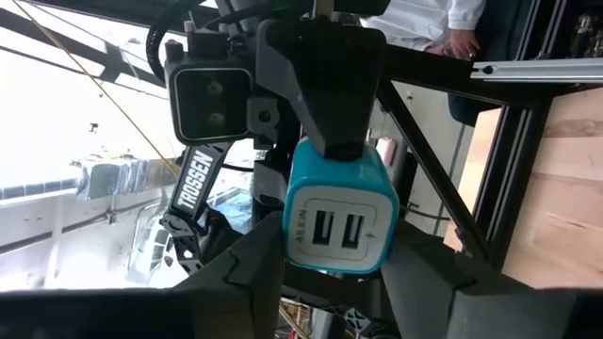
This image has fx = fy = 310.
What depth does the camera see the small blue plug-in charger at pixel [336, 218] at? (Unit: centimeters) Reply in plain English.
The small blue plug-in charger at pixel [336, 218] has a depth from the camera of 8.7 cm.
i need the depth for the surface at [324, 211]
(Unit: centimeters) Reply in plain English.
The range from the camera to the surface at [324, 211] is 8.6 cm.
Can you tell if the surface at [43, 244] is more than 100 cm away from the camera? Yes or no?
Yes.
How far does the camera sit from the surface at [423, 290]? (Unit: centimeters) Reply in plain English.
The estimated depth of the surface at [423, 290] from the camera is 7.0 cm.
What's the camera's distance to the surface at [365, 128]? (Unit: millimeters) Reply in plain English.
The camera sees the surface at [365, 128] at a depth of 103 mm.
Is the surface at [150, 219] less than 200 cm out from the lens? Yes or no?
No.
